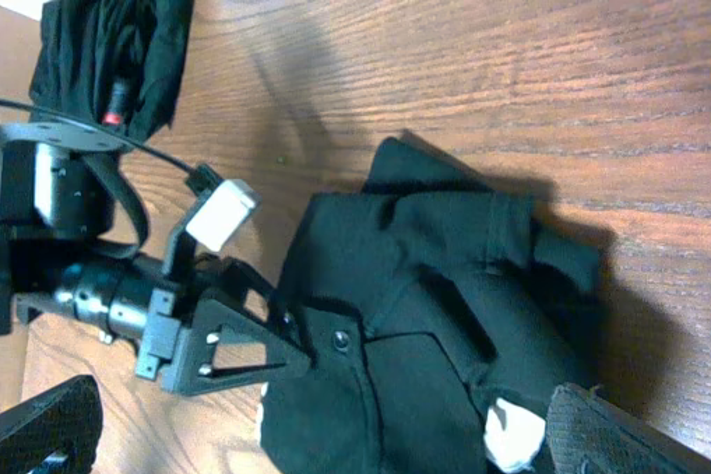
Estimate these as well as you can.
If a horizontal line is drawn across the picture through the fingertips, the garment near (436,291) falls above it.
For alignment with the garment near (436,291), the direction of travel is right.
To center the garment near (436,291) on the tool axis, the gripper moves 0.06m to the right and 0.05m down.
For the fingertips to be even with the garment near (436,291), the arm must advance 0.14m.
